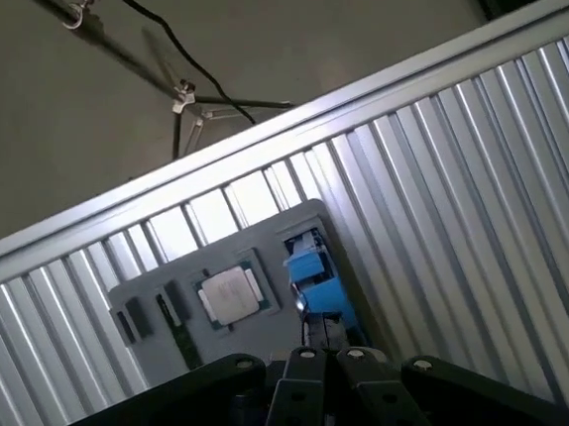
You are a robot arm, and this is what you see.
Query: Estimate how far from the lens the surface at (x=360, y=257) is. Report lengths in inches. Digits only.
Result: 13.6
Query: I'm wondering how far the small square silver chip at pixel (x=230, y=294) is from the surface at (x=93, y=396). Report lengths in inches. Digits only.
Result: 6.4
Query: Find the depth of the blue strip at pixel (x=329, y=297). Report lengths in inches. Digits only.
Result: 7.4
